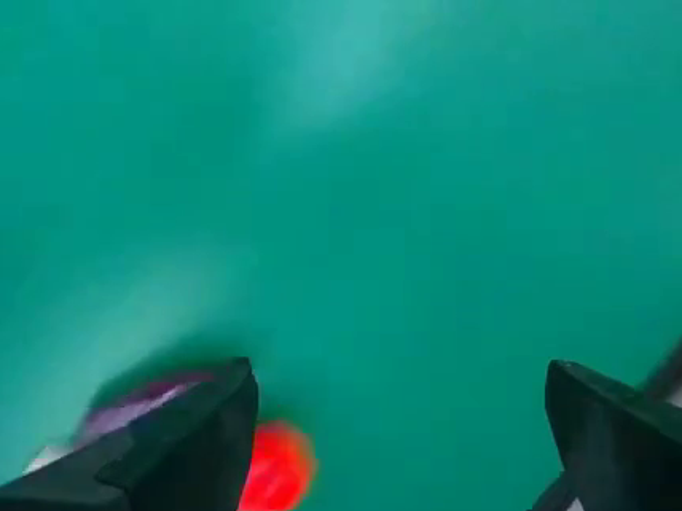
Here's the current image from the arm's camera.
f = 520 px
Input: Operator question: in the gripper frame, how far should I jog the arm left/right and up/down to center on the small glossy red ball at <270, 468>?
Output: Left: 41mm / down: 66mm.
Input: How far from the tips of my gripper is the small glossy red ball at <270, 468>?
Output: 94mm.
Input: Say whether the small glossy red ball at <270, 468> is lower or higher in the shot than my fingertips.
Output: Lower.
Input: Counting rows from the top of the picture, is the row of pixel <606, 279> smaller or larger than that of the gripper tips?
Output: Smaller.
